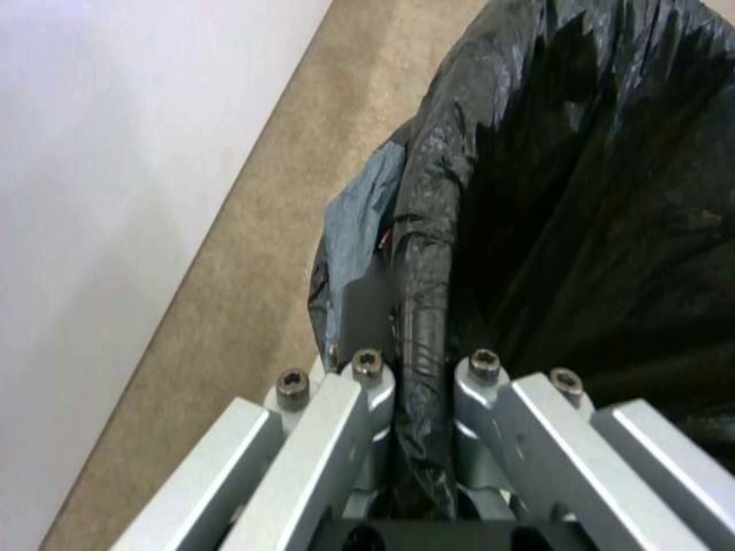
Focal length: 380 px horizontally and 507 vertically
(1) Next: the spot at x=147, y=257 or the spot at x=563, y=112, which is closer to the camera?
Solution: Closer: the spot at x=563, y=112
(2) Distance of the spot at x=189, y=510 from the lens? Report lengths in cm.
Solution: Somewhere near 6.4 cm.
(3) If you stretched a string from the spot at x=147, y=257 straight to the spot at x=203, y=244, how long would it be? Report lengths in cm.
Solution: About 12.1 cm.
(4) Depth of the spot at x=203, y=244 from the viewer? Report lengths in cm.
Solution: The camera is 53.9 cm from the spot at x=203, y=244.
